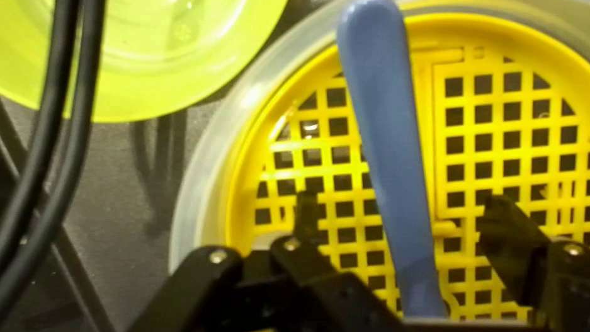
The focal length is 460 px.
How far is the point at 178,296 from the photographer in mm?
100

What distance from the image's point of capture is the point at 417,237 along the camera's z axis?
160mm

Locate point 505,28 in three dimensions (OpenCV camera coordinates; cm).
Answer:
(6.7, -4.4, 14.5)

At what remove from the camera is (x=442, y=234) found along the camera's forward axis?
7.11 inches

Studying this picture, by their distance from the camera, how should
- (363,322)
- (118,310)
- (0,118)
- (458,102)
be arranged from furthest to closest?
(118,310)
(0,118)
(458,102)
(363,322)

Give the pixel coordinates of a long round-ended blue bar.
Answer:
[392, 156]

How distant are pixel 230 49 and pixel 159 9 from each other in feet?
0.120

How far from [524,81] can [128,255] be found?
182 millimetres

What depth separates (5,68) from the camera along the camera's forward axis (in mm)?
157

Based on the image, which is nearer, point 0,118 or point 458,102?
point 458,102

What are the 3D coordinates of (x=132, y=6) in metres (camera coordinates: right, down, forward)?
(-0.063, -0.062, 0.184)

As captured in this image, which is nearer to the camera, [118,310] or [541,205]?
[541,205]

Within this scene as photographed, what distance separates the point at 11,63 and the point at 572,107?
19.8cm

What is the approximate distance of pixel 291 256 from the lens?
0.382 feet

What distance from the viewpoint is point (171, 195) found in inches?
8.20

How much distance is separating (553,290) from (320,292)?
0.162ft

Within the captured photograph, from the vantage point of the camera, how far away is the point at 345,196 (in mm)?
181

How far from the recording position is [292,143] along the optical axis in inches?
6.84
